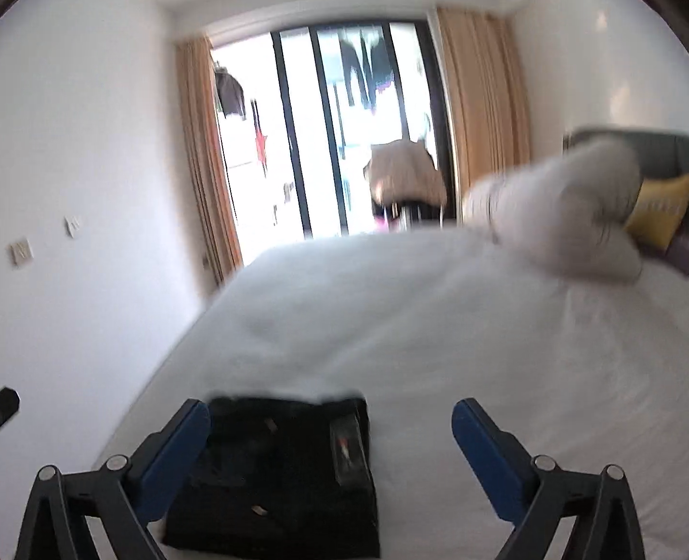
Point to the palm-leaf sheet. I don't see any palm-leaf sheet in this image.
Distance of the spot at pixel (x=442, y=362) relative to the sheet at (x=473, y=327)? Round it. 15 cm
